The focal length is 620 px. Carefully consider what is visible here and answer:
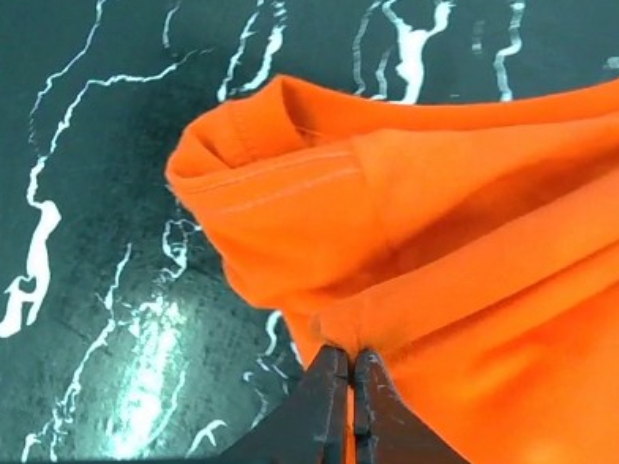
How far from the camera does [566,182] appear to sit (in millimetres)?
205

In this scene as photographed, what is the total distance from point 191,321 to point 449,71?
0.443ft

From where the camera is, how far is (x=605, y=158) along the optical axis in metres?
0.205

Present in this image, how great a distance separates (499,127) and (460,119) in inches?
0.58

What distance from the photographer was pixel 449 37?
0.238 meters

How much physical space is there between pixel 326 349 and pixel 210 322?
0.099 meters

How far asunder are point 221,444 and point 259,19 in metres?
0.159

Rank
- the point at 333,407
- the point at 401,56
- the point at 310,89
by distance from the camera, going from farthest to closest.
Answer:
1. the point at 401,56
2. the point at 310,89
3. the point at 333,407

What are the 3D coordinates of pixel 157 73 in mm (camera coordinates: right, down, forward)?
(-56, -58, 239)

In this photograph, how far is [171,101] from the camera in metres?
0.238

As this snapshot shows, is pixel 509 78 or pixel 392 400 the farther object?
pixel 509 78

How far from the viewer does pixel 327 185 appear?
181 mm

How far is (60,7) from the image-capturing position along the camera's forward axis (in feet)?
0.796

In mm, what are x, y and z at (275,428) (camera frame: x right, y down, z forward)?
(-5, 30, 93)

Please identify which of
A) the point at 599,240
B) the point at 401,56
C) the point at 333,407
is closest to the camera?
the point at 333,407

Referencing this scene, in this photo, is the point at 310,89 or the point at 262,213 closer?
the point at 262,213

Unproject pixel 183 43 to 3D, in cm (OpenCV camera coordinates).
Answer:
(-4.6, -7.0, 24.0)

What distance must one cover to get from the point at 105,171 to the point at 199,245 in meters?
0.044

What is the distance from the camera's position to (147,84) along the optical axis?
23.9 cm

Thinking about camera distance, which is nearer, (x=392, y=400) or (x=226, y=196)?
(x=392, y=400)

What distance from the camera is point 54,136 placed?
23.8 cm

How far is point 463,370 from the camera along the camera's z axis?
0.183m

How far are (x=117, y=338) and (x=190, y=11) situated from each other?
12.4 centimetres
